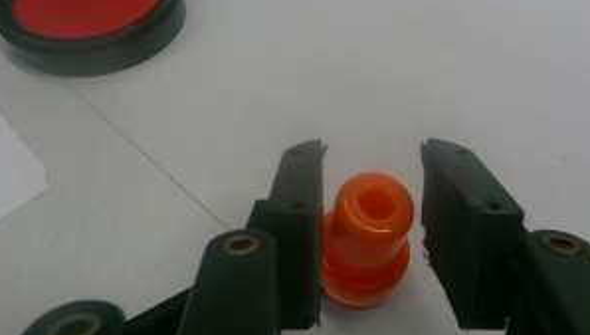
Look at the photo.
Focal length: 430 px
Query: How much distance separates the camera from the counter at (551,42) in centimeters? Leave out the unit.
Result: 17
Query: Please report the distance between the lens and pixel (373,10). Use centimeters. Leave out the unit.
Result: 18
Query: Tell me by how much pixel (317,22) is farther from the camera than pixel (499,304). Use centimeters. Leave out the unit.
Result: 11
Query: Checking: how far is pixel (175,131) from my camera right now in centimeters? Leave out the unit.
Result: 15
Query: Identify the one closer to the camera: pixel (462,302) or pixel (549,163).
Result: pixel (462,302)
